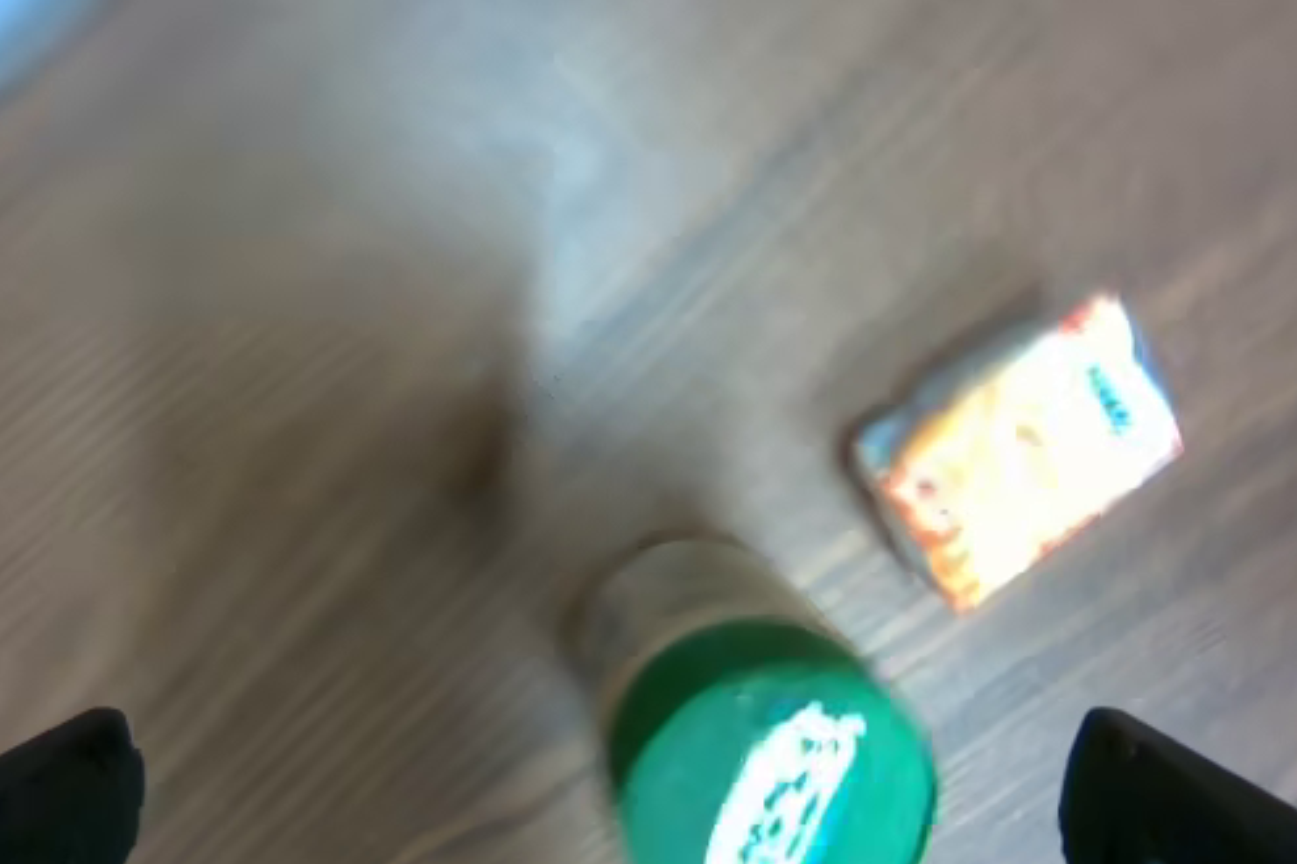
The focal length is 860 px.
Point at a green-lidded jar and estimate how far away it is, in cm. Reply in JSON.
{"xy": [767, 747], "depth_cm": 16.2}
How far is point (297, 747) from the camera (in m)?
0.246
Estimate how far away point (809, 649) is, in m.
0.168
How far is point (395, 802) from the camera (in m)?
0.252
